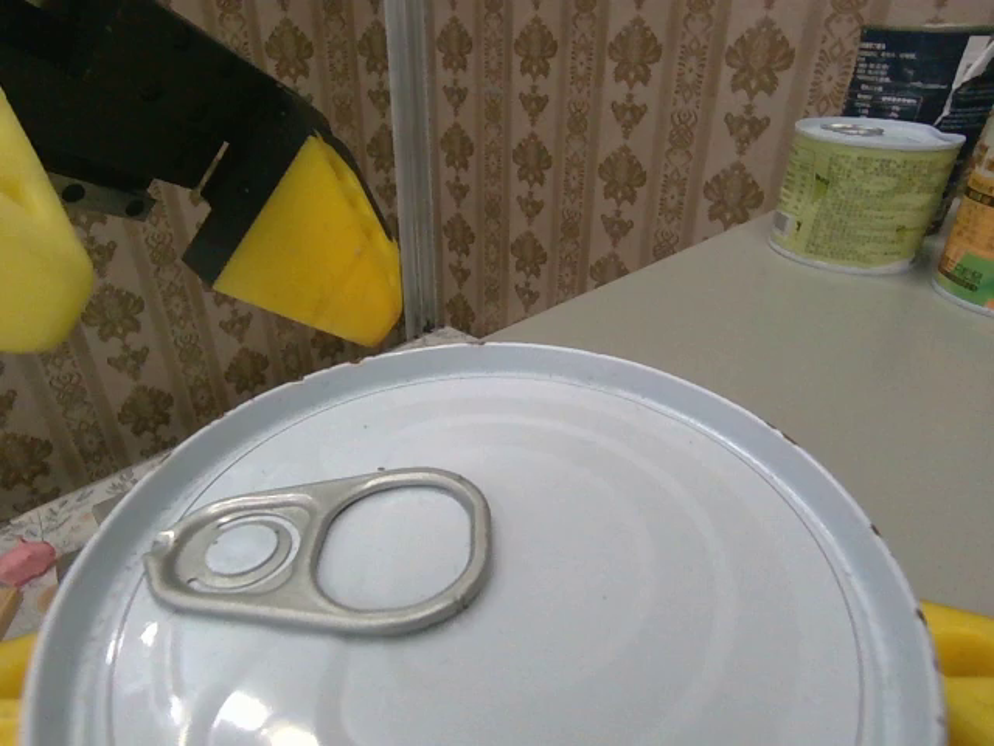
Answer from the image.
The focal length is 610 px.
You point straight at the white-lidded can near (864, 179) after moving 169 millimetres right and 35 millimetres up.
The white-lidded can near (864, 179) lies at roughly 279 millimetres from the camera.
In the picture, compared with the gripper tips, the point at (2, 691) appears lower.
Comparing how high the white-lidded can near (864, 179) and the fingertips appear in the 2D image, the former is higher.
